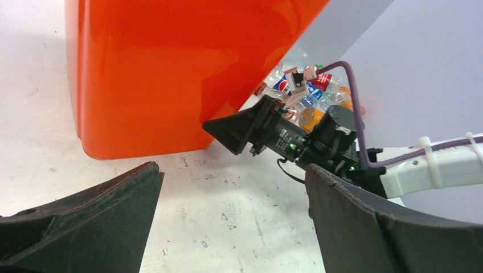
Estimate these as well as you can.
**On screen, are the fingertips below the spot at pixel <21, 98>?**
yes

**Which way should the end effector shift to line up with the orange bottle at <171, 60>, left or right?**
left

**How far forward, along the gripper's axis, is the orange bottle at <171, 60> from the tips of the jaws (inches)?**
5.8

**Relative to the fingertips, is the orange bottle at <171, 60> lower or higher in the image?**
higher

